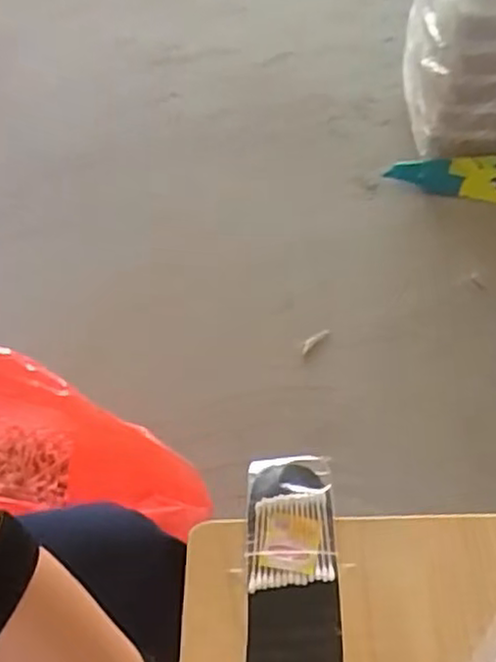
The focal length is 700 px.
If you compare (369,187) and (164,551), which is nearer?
(164,551)

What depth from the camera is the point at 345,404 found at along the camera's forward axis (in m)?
1.22

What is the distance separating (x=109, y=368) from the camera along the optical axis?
4.436 ft

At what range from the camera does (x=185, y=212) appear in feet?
5.19

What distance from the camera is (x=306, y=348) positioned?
1.33m

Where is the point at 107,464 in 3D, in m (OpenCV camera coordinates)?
(-0.186, 0.179, 0.933)

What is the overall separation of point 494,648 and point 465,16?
4.469 feet

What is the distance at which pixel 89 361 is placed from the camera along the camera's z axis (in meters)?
1.36

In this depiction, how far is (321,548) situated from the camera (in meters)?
0.49

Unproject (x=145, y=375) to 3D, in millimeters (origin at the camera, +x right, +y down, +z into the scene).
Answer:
(-194, 87, 1342)

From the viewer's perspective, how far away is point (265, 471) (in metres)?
0.55

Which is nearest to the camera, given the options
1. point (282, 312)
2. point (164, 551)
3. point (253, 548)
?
point (253, 548)

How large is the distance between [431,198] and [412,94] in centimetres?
28.8

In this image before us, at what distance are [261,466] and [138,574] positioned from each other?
0.419ft

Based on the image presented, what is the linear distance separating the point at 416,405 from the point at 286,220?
0.60 metres

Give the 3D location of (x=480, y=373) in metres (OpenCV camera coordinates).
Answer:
(0.420, 0.077, 1.225)

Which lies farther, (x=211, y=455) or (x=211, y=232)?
(x=211, y=232)

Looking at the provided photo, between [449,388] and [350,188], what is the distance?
62.2 centimetres

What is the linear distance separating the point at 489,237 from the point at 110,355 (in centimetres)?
86.1

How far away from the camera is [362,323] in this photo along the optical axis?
52.91 inches

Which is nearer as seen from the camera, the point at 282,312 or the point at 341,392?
the point at 341,392

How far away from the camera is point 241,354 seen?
1383mm

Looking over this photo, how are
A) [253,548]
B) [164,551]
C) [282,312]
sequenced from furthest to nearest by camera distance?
1. [282,312]
2. [164,551]
3. [253,548]
